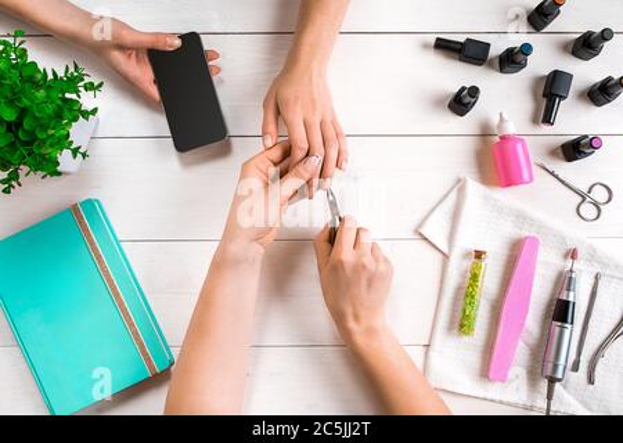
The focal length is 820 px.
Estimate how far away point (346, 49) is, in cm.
99.5
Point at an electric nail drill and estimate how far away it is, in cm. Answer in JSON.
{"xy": [560, 334], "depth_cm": 94.5}
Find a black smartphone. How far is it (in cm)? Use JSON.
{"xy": [188, 94], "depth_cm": 96.9}
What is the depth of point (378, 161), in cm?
98.9
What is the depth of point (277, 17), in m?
1.00
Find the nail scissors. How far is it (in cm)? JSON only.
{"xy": [584, 195], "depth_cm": 98.2}
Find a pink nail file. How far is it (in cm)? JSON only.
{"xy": [514, 310], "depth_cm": 96.3}
